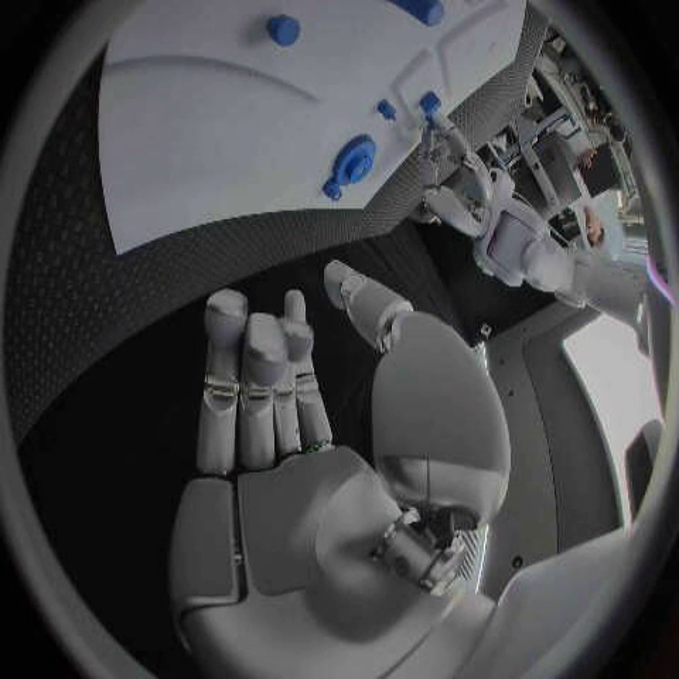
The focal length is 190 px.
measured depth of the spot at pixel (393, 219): 62.3cm.
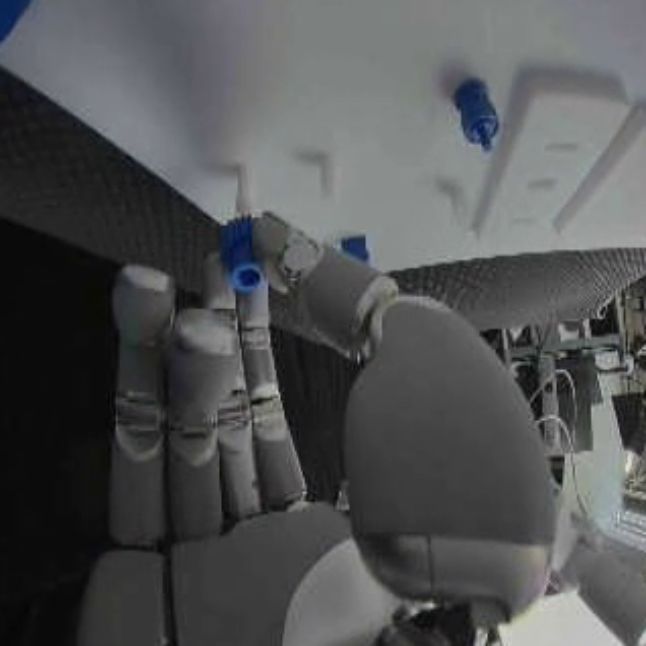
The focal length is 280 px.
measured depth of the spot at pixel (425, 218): 17.1cm.
